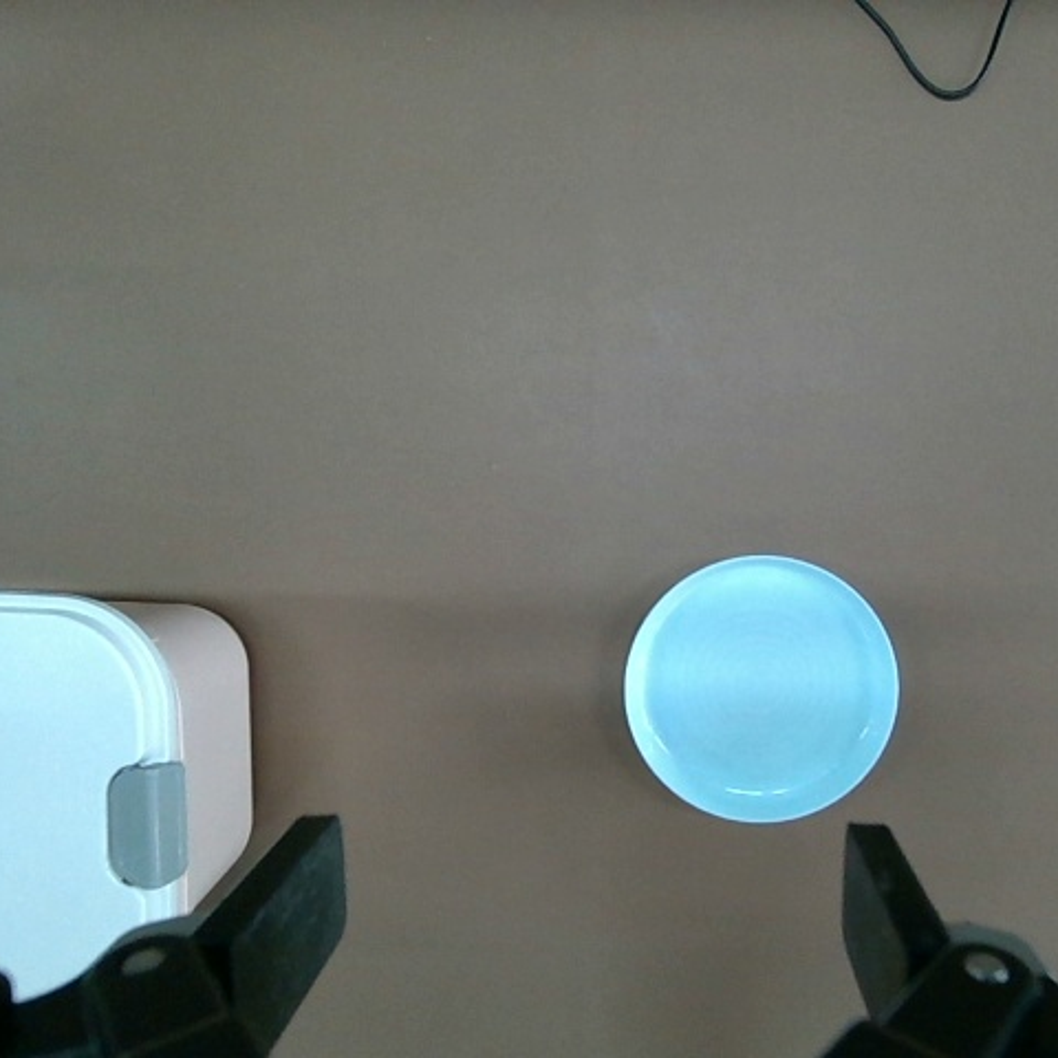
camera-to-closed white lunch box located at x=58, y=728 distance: 44.6 centimeters
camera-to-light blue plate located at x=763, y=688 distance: 59.0 centimeters
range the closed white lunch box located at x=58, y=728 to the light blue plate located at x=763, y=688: 41.5 centimeters
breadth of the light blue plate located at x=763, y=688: 18.6 centimeters
